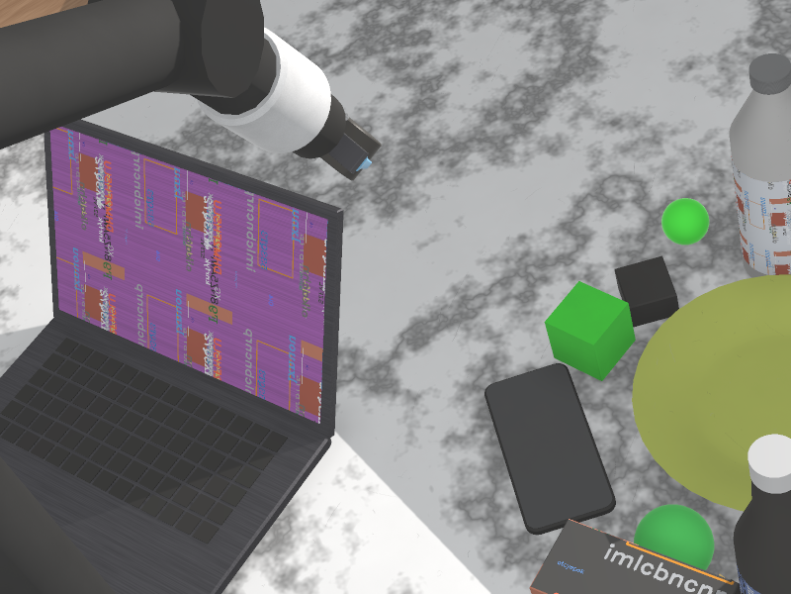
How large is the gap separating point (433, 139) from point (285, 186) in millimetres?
150

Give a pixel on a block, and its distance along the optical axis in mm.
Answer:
(647, 290), 1239 mm

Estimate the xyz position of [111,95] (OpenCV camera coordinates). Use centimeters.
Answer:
(-13.8, -9.8, 73.7)

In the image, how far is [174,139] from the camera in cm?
154.7

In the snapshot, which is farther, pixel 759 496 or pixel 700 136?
pixel 700 136

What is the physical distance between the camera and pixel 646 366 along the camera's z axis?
3.933 feet

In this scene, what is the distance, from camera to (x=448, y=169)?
1423 mm

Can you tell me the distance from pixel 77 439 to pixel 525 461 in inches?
15.50

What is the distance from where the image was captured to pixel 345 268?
4.506 ft

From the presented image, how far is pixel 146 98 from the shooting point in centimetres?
160.0

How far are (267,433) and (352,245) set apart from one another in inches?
8.59

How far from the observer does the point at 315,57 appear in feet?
5.167

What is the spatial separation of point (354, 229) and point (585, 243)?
0.219 m

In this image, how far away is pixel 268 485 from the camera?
4.018 feet

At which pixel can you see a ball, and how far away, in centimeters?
(685, 221), 126.6 centimeters

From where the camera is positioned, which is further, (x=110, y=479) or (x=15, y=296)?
(x=15, y=296)

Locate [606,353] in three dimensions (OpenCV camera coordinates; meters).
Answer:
(0.169, 0.045, 1.213)

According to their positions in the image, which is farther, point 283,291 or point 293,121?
point 283,291

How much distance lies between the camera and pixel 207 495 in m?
1.233
